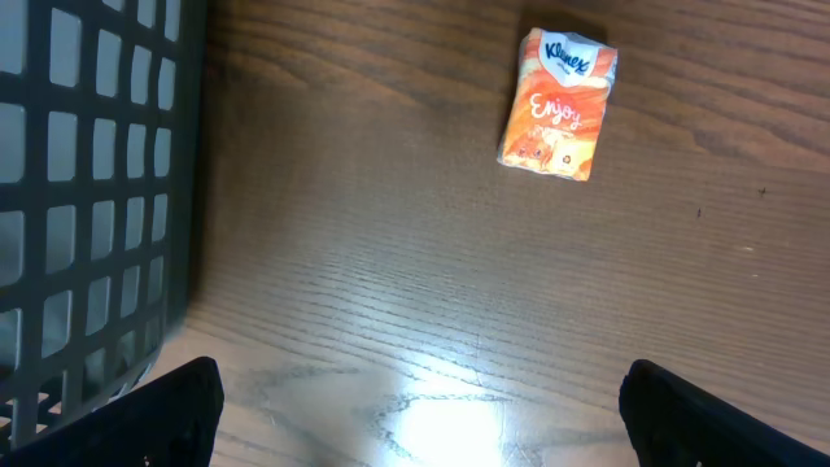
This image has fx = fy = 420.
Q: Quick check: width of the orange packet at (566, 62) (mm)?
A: 49 mm
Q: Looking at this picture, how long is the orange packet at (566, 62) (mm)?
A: 76 mm
